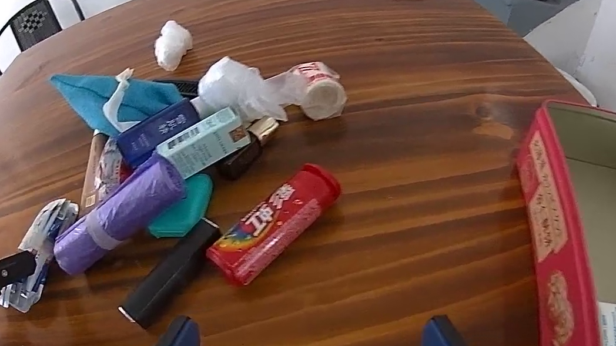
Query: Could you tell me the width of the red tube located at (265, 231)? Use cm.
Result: 3.1
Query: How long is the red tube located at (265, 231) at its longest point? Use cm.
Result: 8.9
